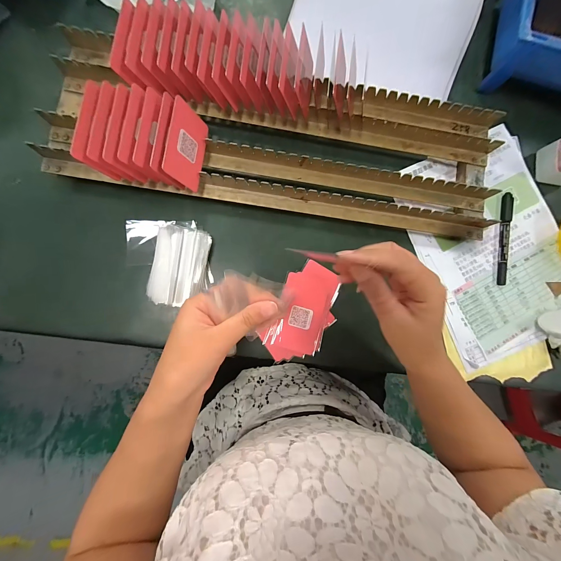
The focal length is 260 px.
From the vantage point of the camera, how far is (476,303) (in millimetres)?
374

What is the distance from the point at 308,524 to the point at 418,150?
0.44m

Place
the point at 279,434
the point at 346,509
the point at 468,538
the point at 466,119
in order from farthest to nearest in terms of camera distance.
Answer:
1. the point at 466,119
2. the point at 279,434
3. the point at 346,509
4. the point at 468,538

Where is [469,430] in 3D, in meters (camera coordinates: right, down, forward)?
(0.207, 0.165, 0.288)

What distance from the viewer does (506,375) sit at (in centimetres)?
36.9

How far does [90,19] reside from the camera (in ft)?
1.16

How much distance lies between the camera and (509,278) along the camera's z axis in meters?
0.39

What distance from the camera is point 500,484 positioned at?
29.0cm

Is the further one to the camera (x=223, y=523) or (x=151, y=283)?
(x=151, y=283)

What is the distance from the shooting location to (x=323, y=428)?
28.0cm

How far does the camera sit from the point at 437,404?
0.28m

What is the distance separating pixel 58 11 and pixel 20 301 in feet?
1.29

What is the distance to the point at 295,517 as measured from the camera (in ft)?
0.65

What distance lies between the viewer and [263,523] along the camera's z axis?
0.18 m

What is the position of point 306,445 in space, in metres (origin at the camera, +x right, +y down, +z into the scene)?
(0.024, 0.154, 0.244)

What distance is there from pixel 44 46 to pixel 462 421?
2.300ft

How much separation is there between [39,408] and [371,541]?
4.219 ft

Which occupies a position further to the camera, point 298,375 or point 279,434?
point 298,375

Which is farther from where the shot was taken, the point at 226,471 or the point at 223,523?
the point at 226,471

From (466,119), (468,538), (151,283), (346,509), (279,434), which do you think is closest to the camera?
(468,538)

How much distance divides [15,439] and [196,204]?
4.171 feet

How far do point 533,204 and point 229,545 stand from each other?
55.3cm

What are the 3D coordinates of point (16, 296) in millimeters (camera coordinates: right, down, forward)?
(-330, 19, 328)
